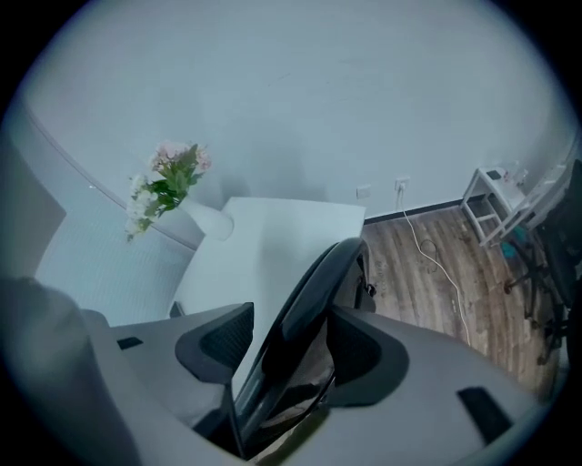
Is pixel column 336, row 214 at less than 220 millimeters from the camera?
nope
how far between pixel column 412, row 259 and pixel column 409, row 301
297 millimeters
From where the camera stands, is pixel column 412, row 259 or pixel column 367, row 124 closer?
pixel column 367, row 124
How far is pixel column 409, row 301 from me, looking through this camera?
686 millimeters
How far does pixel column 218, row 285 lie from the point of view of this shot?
398 millimeters
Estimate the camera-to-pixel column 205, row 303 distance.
387 millimeters
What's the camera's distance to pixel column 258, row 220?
457 millimeters
